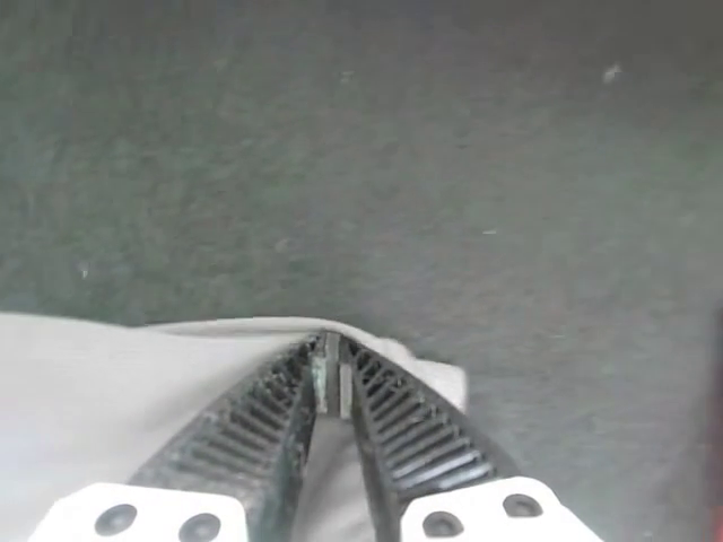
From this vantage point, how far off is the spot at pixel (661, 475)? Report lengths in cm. about 14.2 cm
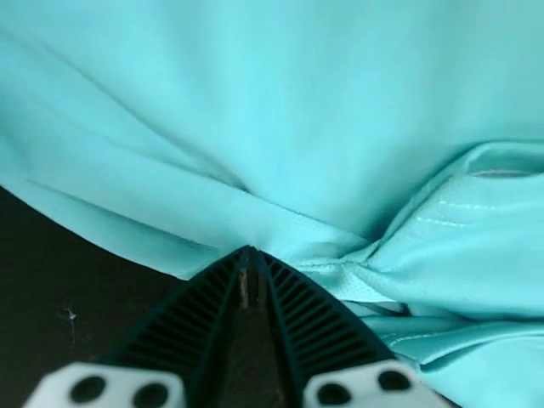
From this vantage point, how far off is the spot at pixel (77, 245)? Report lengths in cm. about 15.6 cm
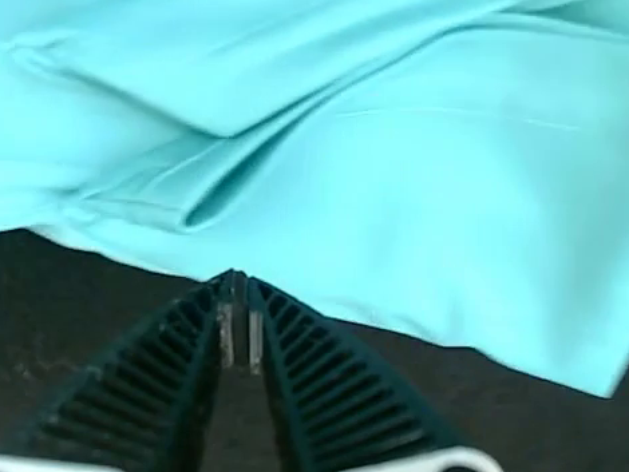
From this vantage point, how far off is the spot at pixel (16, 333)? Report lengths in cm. about 18.6 cm
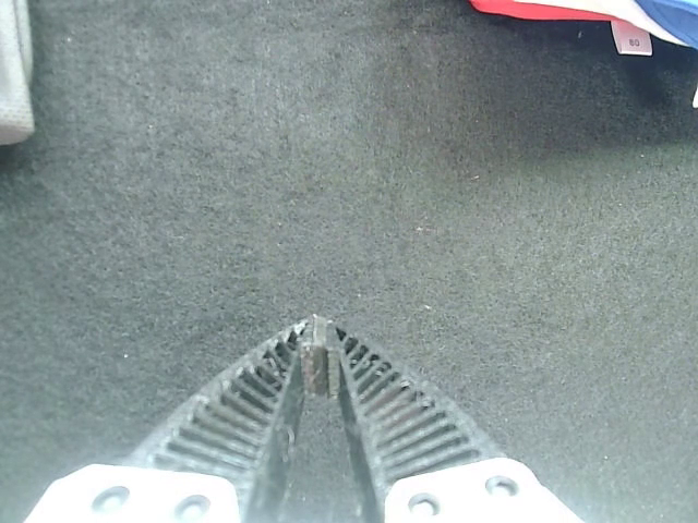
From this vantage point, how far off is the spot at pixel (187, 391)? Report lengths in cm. about 14.4 cm
